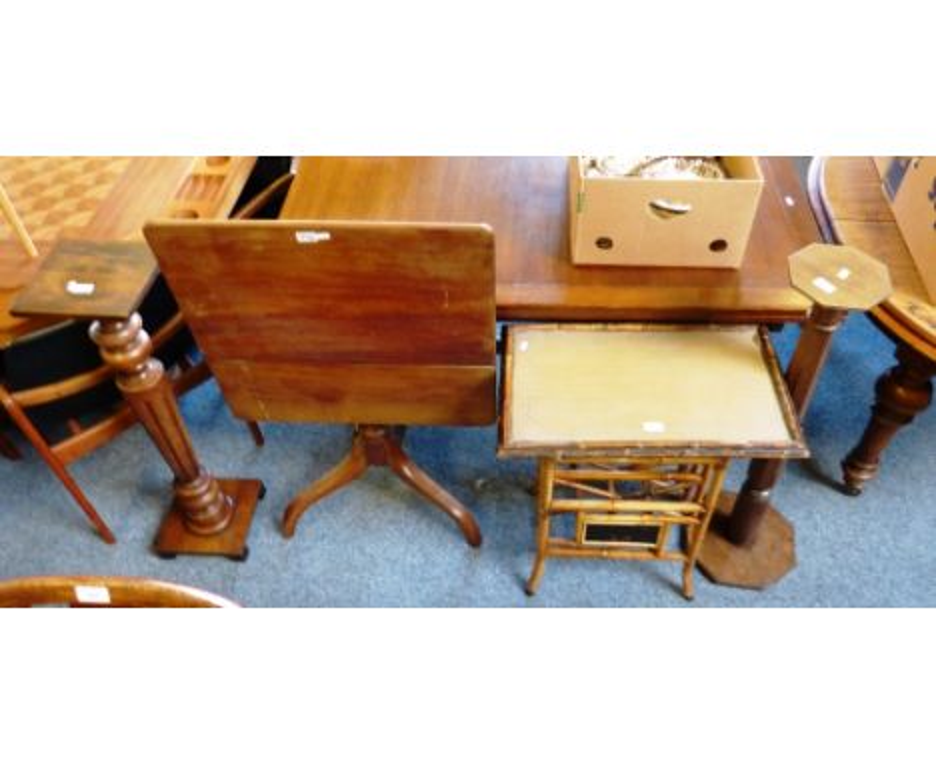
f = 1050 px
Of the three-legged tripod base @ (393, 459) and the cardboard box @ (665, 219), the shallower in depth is the cardboard box.
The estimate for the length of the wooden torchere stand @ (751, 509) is 0.92 m.
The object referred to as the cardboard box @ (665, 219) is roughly 0.43 m long.
